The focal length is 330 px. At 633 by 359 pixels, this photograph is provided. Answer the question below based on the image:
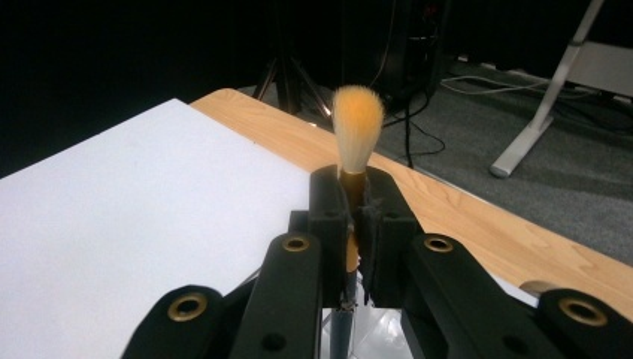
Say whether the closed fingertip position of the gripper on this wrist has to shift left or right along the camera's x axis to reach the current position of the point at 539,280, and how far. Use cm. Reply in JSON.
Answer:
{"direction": "right", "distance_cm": 18.9}

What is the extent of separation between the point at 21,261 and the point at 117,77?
890 mm

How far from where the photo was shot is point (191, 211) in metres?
0.341

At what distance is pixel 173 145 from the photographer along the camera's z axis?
0.427 m

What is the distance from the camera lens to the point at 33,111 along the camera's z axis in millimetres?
890

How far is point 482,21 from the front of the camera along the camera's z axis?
1703mm

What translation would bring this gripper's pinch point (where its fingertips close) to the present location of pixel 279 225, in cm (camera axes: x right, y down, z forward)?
(-4.4, 3.9, 20.9)

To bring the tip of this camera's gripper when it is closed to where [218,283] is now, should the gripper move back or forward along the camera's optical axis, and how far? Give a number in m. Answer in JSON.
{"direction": "forward", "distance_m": 0.167}

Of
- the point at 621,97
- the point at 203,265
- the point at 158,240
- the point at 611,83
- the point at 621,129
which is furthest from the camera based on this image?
the point at 621,97

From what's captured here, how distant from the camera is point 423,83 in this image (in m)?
1.567

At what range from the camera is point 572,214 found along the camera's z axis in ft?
3.587

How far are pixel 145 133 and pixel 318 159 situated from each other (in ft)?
0.802

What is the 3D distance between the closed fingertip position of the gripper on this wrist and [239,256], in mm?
211

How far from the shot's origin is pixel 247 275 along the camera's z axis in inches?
11.12

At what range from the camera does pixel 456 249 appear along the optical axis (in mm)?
68

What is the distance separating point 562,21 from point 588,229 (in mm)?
1038

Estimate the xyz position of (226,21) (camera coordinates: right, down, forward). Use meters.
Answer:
(-0.348, -0.611, 1.257)

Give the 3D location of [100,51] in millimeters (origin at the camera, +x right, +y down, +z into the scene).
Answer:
(-641, -380, 960)

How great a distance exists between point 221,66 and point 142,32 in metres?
0.338

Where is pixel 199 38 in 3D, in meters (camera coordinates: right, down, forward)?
(-0.430, -0.520, 1.193)

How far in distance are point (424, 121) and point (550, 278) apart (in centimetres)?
131.2

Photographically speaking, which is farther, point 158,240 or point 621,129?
point 621,129

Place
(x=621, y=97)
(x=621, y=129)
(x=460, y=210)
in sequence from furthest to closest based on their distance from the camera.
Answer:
(x=621, y=97), (x=621, y=129), (x=460, y=210)

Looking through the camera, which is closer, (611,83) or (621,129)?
(611,83)

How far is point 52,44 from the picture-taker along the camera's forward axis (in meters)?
0.866

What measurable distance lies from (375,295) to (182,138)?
1.358ft

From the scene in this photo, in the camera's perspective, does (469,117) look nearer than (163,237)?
No
